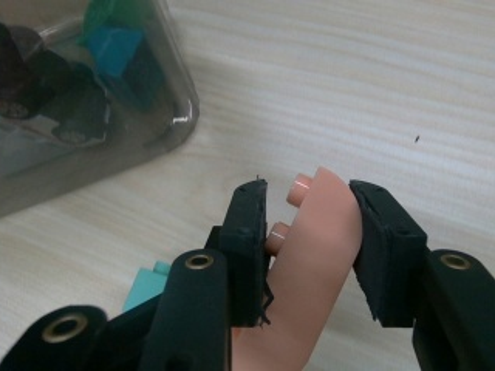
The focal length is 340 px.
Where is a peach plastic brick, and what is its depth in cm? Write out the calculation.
Position in the image: (316, 255)
Edge pixels: (273, 267), (339, 293)
Apparent span = √((339 − 273)² + (293 − 267)²) = 71 px
True span ≈ 1.9 cm
Depth = focal length × true span / apparent span = 340 × 1.9 / 71 = 9.1 cm
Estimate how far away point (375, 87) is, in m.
0.197
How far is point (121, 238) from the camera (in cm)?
18.0
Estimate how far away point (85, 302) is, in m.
0.171
